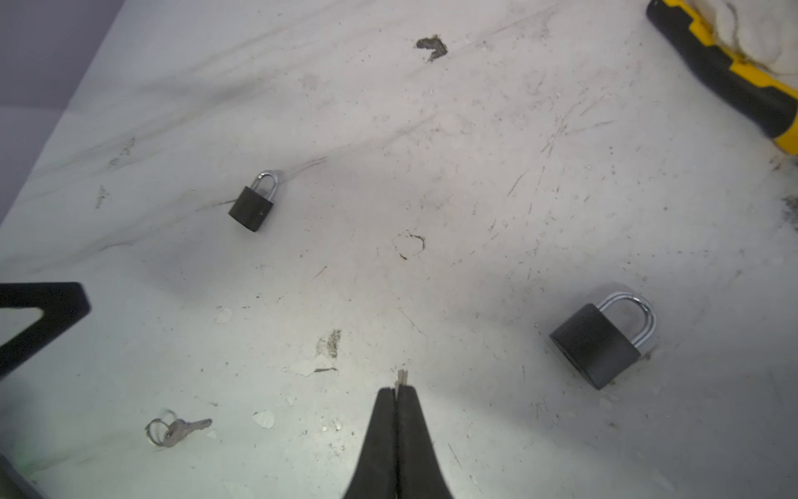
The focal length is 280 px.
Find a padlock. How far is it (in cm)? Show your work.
Position in the image: (588, 338)
Edge pixels: (572, 364), (648, 302)
Size in the image = sqrt((648 - 572)^2 + (364 - 302)^2) = 98 px
True size ≈ 5.2 cm
Distance from the camera = focal length * true size / size in the image = 280 * 5.2 / 98 = 14.9 cm
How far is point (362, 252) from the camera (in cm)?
21.3
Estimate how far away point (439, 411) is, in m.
0.17
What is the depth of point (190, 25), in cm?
36.5
